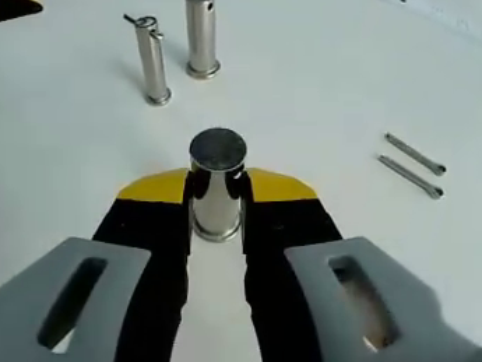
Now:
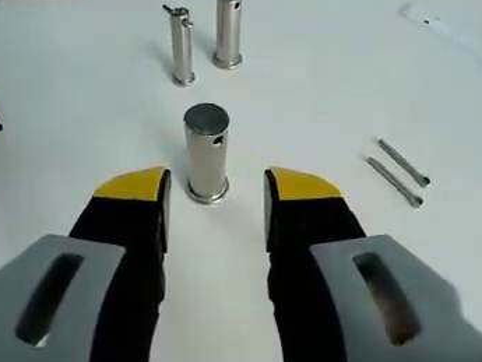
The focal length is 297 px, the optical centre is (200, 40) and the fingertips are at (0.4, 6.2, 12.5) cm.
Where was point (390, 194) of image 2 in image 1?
[407, 189]
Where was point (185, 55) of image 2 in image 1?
[157, 70]
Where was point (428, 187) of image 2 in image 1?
[444, 175]
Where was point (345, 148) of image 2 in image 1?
[353, 150]
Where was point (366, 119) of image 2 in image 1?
[367, 114]
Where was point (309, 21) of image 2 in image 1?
[284, 14]
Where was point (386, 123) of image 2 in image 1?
[386, 116]
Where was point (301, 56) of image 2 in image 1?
[283, 53]
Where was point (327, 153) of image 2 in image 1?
[335, 156]
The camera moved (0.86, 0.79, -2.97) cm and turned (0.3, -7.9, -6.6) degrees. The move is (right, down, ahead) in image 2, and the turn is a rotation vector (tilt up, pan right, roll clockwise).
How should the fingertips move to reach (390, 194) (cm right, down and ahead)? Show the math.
In image 1: (407, 189)
Lens distortion: too large to triangulate
Estimated depth ≈ 14.0 cm
Right of the camera ≈ 12.0 cm
Down from the camera ≈ 9.7 cm
Offset = (right, down, depth) - fingertips = (12.0, 9.7, 14.0) - (0.4, 6.2, 12.5) = (11.6, 3.5, 1.5) cm
Between the fingers? no
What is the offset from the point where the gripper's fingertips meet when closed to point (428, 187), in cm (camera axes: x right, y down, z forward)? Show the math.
In image 1: (444, 175)
Lens distortion: too large to triangulate
Estimated depth ≈ 13.6 cm
Right of the camera ≈ 15.3 cm
Down from the camera ≈ 9.9 cm
Offset = (right, down, depth) - fingertips = (15.3, 9.9, 13.6) - (0.4, 6.2, 12.5) = (14.9, 3.7, 1.1) cm
Between the fingers? no
